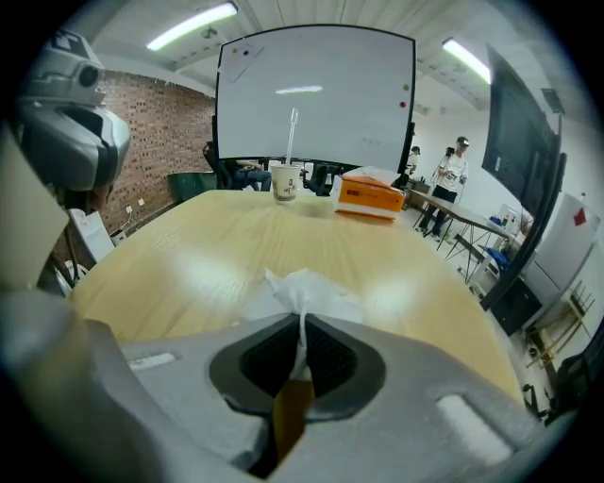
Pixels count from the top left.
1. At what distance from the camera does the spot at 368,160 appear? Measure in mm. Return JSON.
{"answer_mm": 680}
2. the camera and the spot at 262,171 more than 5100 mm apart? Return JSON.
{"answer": false}
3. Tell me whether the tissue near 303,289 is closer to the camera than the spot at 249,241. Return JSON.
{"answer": true}
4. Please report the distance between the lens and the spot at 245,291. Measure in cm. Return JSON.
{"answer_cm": 13.1}
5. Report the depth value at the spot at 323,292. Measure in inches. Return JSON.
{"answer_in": 4.5}
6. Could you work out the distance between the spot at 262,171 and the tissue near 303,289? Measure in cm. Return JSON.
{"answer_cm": 239.6}
